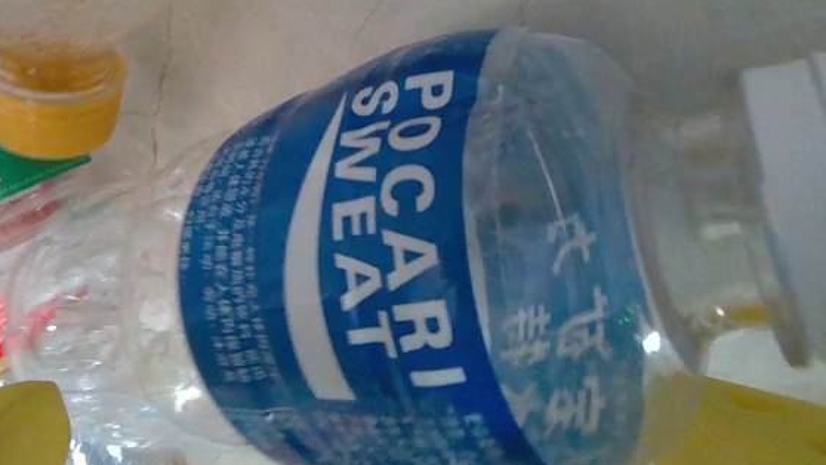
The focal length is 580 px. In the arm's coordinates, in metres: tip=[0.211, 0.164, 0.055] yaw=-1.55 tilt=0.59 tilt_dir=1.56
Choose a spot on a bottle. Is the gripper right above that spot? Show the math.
Bottle: pixel (452, 274)
Going straight down, the gripper lands at: (472, 272)
Offset right in the image: about 0.019 m (as if seen from straight overhead; perspective puts the point's pixel left of the landing spot)
Offset up in the image: about 0.037 m
Image right, in the arm's axes = (cos(yaw), sin(yaw)) = (cos(-1.55), sin(-1.55)) = (0.021, -1.000)
Image up, in the arm's axes = (-sin(yaw), cos(yaw)) = (1.000, 0.021)
Move = offset right * image right + offset up * image up = 0.019 * (0.021, -1.000) + 0.037 * (1.000, 0.021) = (0.037, -0.018) m
Goal = tip + move = (0.211, 0.164) + (0.037, -0.018) = (0.248, 0.146) m
Length of the move = sqrt(0.037^2 + (-0.018)^2) = 0.041 m
Lined up (within 0.02 m)? 0.041 >= 0.02, so no
